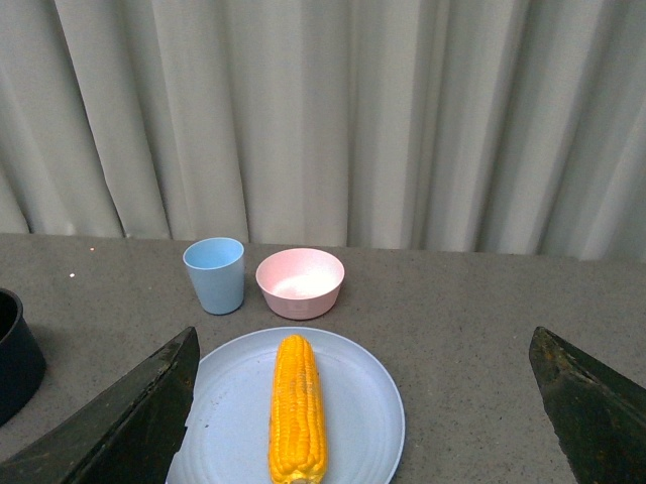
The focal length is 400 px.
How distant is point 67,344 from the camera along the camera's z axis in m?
0.502

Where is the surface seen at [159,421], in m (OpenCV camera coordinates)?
(-0.033, 0.035, 0.080)

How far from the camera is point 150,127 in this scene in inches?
25.08

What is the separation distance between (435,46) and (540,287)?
0.382 m

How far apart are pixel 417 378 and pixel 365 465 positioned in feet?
0.410

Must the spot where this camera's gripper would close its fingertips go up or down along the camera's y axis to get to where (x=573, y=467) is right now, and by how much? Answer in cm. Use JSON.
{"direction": "down", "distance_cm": 2.5}

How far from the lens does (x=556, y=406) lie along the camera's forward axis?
0.089m

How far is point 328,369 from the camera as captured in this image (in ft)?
1.474

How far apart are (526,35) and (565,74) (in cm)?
7.7

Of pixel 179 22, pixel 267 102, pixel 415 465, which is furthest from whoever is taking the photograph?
pixel 267 102

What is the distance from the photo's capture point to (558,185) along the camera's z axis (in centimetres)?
64.4

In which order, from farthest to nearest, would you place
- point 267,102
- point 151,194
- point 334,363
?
point 151,194, point 267,102, point 334,363

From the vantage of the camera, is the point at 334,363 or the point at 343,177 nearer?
the point at 334,363

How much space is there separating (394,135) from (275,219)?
24.3 centimetres

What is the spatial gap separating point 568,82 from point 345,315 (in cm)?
43.8

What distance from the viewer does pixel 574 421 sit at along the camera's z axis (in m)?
0.084

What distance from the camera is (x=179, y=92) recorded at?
0.572 metres

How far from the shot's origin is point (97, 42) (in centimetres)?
54.0

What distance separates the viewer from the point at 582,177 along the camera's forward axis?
0.636 m

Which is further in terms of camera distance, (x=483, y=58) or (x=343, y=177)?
(x=343, y=177)

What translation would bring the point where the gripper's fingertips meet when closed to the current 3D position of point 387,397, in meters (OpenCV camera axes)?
(0.056, 0.129, 0.302)

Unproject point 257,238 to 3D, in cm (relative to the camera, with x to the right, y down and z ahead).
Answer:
(-11.9, -1.5, 72.8)

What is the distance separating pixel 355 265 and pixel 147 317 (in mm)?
317

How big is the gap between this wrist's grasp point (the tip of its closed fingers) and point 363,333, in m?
0.422

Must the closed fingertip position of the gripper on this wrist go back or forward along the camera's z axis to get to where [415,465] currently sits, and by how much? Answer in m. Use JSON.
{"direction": "forward", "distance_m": 0.261}

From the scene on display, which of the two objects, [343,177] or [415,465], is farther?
[343,177]

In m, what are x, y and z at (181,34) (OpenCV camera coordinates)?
(-0.190, -0.283, 0.531)
